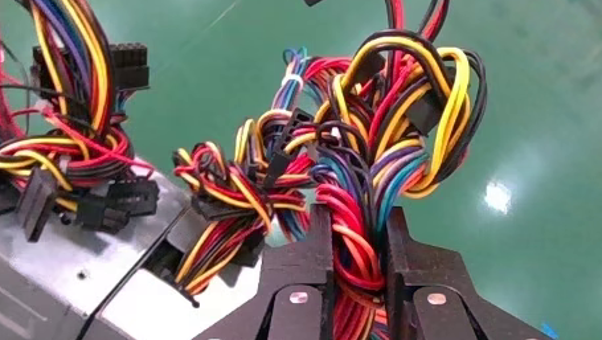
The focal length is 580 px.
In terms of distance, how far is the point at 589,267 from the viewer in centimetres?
215.7

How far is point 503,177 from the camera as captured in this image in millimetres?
2255

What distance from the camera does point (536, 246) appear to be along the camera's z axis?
2.086 metres

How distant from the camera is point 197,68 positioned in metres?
1.775

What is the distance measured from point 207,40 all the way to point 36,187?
1702 millimetres

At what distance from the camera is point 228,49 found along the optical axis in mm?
1894

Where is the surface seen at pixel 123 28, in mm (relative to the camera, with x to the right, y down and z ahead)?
(-518, -411, 1742)

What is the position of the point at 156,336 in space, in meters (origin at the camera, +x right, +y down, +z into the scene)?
(-0.060, 0.070, 0.239)

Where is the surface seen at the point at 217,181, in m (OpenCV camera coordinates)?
(-0.037, 0.006, 0.258)

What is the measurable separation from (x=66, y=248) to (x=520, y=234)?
206.2 cm

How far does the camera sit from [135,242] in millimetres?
260

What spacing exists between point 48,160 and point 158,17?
5.599 ft

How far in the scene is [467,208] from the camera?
2032mm

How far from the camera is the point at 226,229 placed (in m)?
0.270

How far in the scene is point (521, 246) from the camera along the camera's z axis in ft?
6.714

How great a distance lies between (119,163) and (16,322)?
85 mm

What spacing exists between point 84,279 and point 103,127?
6.4 cm

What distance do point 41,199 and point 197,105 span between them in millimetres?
1474
